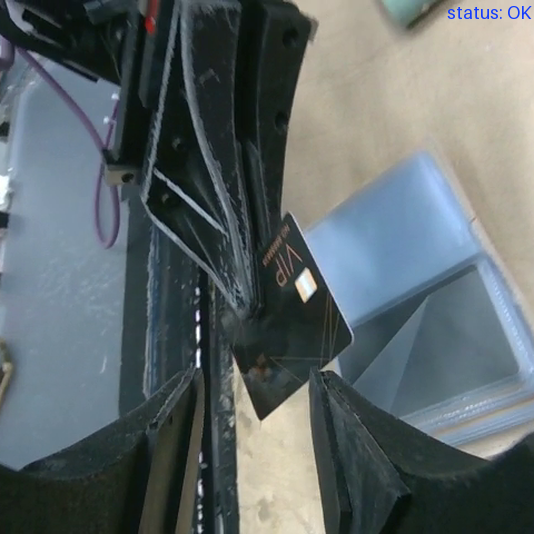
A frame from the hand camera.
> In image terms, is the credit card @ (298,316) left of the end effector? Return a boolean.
False
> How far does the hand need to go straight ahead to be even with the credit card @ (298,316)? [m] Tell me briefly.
Approx. 0.035 m.
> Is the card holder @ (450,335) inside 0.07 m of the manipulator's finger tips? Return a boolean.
False
